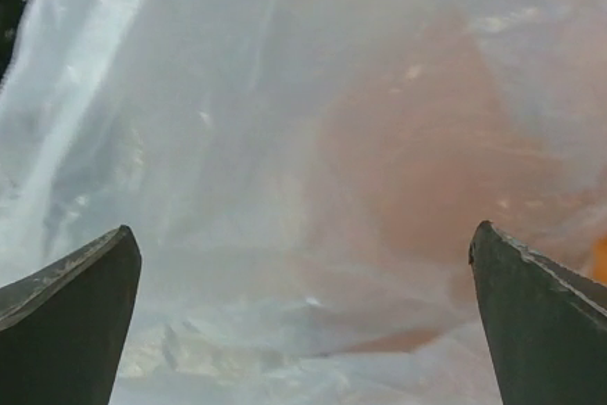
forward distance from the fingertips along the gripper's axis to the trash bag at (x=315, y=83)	6.4cm
